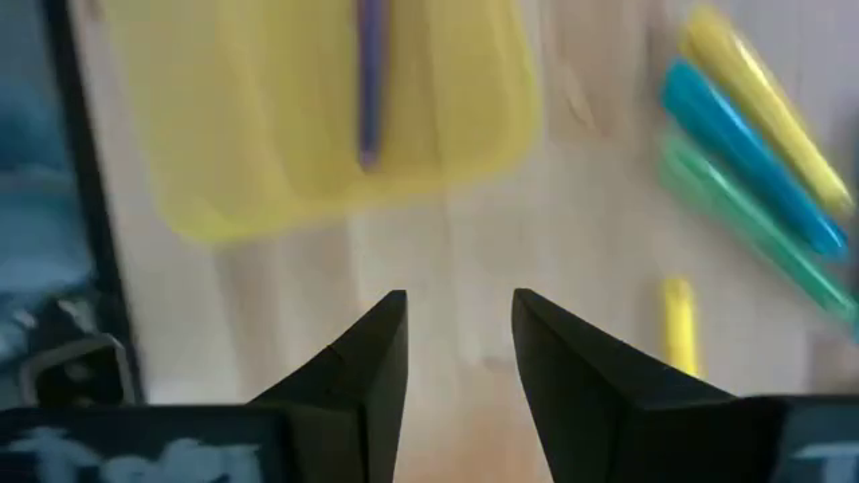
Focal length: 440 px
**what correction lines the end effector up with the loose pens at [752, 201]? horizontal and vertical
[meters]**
0.104 to the right, then 0.014 up

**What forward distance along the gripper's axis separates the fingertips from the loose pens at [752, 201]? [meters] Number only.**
0.052

